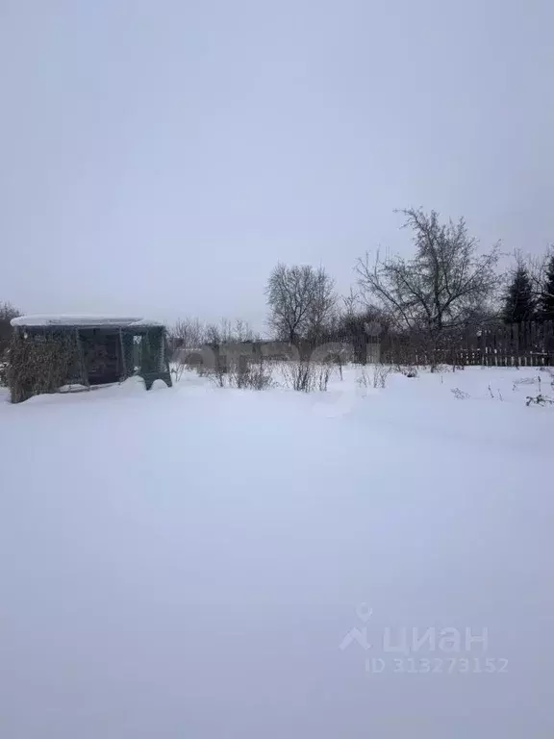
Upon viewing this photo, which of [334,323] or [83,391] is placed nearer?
[83,391]

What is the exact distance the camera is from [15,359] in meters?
6.54

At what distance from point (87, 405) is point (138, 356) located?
2.64 meters

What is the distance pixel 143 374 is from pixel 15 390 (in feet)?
8.05

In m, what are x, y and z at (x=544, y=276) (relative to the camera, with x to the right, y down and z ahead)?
(16.99, -5.89, 21.08)

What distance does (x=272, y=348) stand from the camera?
10.4 meters

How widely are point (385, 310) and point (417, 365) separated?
5.37 meters

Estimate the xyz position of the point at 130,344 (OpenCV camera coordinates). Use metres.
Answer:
(-3.62, -0.61, 8.21)

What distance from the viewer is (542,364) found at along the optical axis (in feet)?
26.8

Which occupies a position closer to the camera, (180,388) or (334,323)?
(180,388)

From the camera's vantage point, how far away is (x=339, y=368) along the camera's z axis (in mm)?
8953

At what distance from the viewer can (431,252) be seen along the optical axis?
1337 cm

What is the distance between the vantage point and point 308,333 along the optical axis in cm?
885

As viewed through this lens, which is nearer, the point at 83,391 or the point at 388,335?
the point at 83,391

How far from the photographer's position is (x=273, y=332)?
28.2 m

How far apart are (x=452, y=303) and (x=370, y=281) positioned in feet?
10.8

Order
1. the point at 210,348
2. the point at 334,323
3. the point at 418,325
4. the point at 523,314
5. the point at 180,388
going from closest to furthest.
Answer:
the point at 180,388
the point at 210,348
the point at 418,325
the point at 334,323
the point at 523,314

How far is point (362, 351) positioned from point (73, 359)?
8.33m

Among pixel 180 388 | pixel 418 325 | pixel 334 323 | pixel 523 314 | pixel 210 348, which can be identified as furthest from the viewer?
pixel 523 314

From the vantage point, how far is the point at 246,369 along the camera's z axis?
7.88m

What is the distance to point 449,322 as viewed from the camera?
12844 millimetres

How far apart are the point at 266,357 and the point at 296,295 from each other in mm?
23119

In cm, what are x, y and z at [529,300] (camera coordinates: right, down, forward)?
(1514, -412, 1992)
